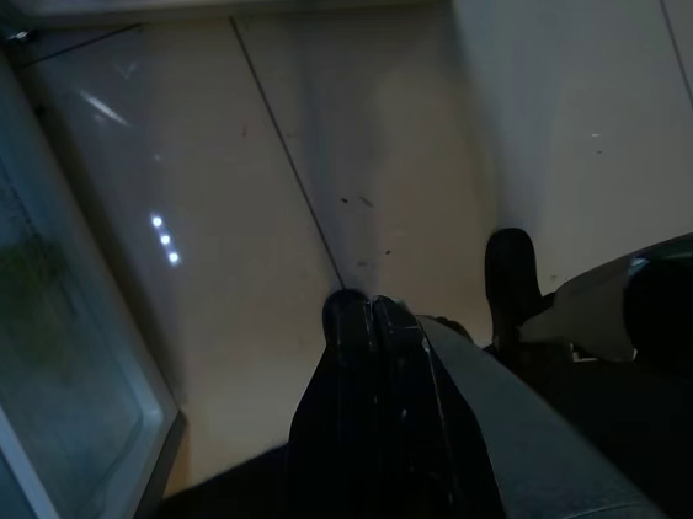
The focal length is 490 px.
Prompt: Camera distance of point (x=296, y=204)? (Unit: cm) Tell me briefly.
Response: It's 59.5 centimeters away.

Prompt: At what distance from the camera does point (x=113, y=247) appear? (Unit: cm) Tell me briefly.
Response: Point (x=113, y=247) sits about 53.8 centimeters away.

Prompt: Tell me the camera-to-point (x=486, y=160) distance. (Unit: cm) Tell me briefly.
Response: The depth is 63.1 centimeters.

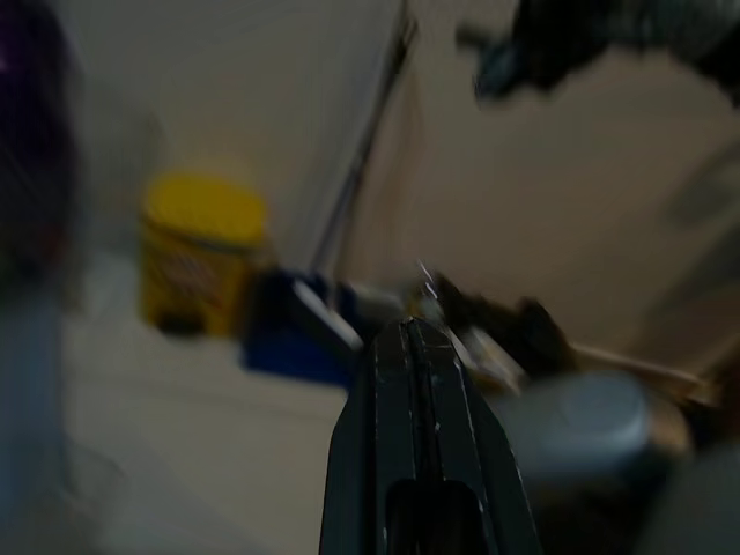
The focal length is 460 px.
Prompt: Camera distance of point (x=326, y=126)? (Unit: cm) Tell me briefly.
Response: It's 93.1 centimeters away.

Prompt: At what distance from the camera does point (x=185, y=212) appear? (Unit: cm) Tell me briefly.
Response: Point (x=185, y=212) sits about 86.4 centimeters away.

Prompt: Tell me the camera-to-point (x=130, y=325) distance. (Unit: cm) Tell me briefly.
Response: The depth is 86.1 centimeters.

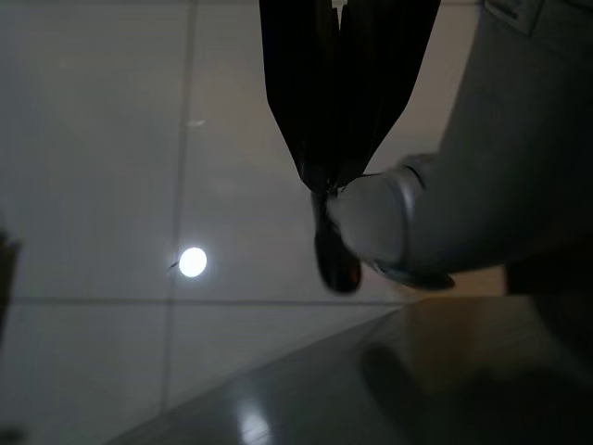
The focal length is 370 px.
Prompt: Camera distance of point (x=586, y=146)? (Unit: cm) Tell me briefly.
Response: It's 12.0 centimeters away.

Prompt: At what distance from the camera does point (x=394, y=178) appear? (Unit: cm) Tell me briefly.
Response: Point (x=394, y=178) sits about 26.2 centimeters away.

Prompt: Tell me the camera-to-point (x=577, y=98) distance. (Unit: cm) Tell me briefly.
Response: The depth is 11.3 centimeters.

